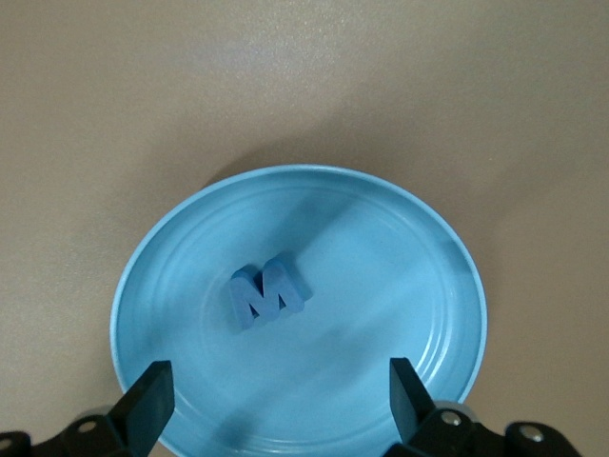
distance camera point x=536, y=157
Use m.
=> It's about 0.195 metres away.
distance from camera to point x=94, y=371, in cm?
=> It's about 21.9 centimetres away.
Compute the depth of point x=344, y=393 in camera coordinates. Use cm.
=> Roughly 22.9 centimetres from the viewpoint.
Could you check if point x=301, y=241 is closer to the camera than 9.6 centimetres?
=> Nope.
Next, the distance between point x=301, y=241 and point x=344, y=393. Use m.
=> 0.104 metres or so.
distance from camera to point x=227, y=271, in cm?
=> Somewhere near 20.2 centimetres.
